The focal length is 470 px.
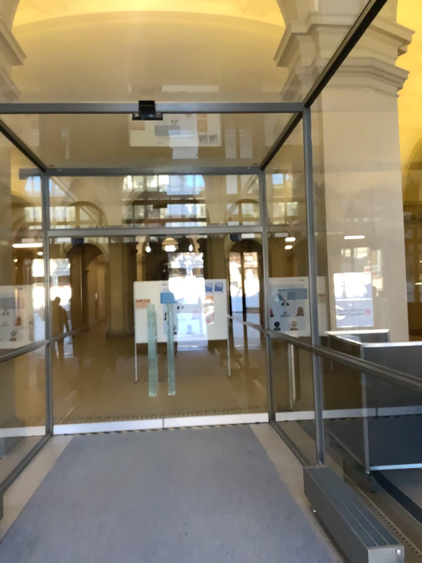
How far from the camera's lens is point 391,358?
13.5 feet

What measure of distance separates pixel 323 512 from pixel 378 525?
461 millimetres

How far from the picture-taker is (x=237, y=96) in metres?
3.98

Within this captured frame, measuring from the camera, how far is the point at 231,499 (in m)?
3.62

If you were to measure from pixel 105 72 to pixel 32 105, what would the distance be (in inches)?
33.5

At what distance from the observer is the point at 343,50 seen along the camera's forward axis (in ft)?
10.6

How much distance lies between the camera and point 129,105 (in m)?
3.99

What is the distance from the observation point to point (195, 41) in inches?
120

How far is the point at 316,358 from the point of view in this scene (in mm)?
3959

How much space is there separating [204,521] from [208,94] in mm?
3270

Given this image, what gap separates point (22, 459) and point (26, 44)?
3.66 m

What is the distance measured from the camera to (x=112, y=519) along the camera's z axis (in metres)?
3.38

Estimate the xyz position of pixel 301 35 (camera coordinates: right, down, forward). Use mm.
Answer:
(592, -1561, 3061)

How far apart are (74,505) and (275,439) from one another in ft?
7.12

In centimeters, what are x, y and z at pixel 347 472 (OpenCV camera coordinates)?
(120, 173, 412)

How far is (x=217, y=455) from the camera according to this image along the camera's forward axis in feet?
14.9

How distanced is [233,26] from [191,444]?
12.6ft

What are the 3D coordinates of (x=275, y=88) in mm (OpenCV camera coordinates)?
(528, -1528, 3840)
